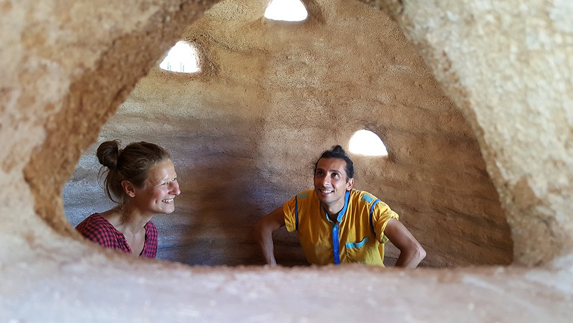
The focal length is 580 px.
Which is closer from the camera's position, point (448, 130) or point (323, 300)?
point (323, 300)

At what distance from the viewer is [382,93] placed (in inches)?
133

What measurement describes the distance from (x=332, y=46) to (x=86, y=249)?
232cm

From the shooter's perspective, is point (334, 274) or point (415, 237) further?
point (415, 237)

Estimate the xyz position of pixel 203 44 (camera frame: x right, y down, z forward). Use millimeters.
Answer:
(-481, -676, 3374)

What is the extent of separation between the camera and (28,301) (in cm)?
109

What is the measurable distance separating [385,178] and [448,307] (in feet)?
7.94

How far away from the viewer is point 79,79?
1.51 metres

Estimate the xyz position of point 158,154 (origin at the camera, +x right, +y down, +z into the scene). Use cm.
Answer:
(-53, -3, 242)

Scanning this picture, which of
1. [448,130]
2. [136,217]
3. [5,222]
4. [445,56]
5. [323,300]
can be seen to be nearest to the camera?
[323,300]

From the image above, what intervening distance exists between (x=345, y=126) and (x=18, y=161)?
236cm

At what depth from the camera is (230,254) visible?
368cm

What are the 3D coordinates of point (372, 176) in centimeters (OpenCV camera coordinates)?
(52, 9, 354)

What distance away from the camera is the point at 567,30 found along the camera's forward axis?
127 cm

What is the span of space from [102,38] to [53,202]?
0.45 m

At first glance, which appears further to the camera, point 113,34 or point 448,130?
point 448,130

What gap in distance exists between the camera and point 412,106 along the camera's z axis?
131 inches

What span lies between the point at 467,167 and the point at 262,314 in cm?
236

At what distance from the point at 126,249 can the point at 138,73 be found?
81 cm

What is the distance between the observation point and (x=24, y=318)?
1.04 meters

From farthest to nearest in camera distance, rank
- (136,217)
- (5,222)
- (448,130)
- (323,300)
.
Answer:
(448,130) → (136,217) → (5,222) → (323,300)

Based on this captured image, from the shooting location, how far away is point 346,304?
1.12 meters

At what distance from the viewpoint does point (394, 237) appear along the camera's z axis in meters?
2.59
